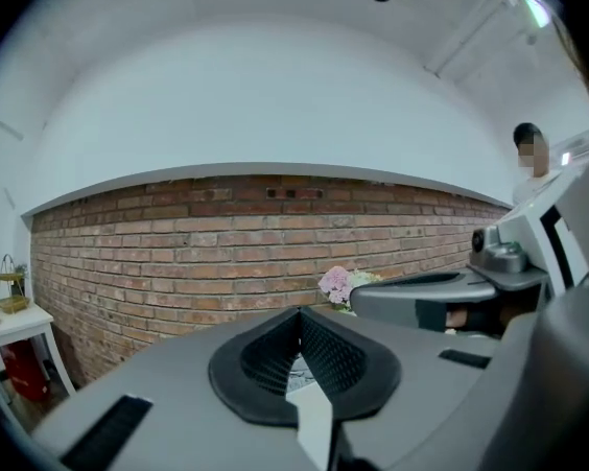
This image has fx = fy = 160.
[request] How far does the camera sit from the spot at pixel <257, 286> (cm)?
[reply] 55.2 cm
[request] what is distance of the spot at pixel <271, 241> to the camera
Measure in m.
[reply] 0.576 m
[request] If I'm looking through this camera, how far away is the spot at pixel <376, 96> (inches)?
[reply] 21.4 in
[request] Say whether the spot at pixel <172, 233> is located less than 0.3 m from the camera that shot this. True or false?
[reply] False
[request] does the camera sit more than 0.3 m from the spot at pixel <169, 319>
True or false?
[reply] True
